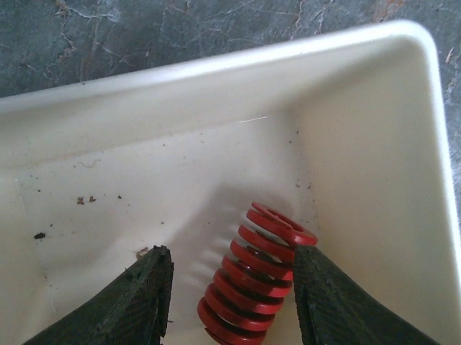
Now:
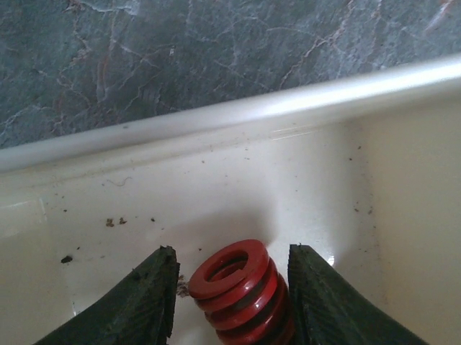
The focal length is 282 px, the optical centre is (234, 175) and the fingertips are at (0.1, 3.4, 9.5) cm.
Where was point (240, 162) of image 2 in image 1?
[196, 145]
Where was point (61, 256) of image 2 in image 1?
[34, 232]
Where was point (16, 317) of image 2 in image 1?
out of view
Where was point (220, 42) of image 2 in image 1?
[189, 48]
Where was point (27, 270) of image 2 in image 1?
[2, 244]
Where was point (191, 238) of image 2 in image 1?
[154, 213]
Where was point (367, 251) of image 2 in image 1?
[308, 221]
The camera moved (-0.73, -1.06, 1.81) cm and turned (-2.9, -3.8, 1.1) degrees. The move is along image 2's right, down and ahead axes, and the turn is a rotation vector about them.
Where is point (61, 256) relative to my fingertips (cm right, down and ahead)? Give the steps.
In image 1: (34, 232)
Lens distortion: small
Without the rotation = (34, 232) rotated by (2.9, 3.8, -1.1) degrees = (63, 219)
Disparity in y = 219 − 256 = -37 px
Pixels from centre = 219 − 175 = 44 px
Depth = (focal length × move down − pixels from centre × move ahead) / disparity = (282 × (-1.06) − 44 × 1.81) / (-37) = (-298.92 − 79.64) / (-37) = -378.56 / (-37) = 10.2 cm
Right of the camera ≈ -6.4 cm
Down from the camera ≈ 3.0 cm
From the fingertips = (right, down, depth) − fingertips = (-6.4, 3.0, 10.2) − (0.1, 3.4, 9.5) = (-6.5, -0.4, 0.7) cm
Between the fingers? no
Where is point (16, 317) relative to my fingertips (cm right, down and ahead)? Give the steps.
In image 1: out of view, so can't triangulate
Depth ≈ 10.2 cm
Right of the camera = (x − centre x) × depth / focal length = (16 − 234) × 10.2 / 282 = -7.9 cm
Down from the camera = (y − centre y) × depth / focal length = (317 − 175) × 10.2 / 282 = 5.1 cm
From the fingertips = (right, down, depth) − fingertips = (-7.9, 5.1, 10.2) − (0.1, 3.4, 9.5) = (-8.0, 1.7, 0.7) cm
Between the fingers? no
